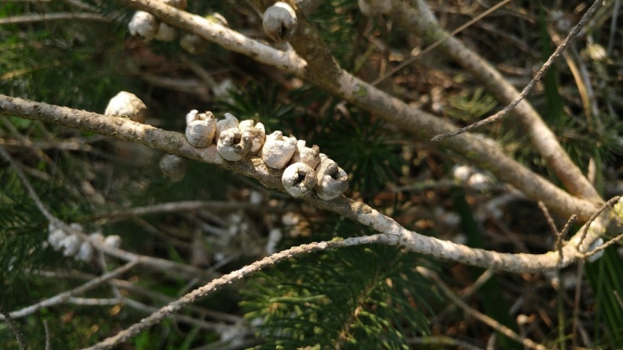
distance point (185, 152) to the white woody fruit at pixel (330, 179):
1.2 inches
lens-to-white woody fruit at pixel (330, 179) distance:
6.1 inches
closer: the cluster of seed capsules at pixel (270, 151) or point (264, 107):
the cluster of seed capsules at pixel (270, 151)
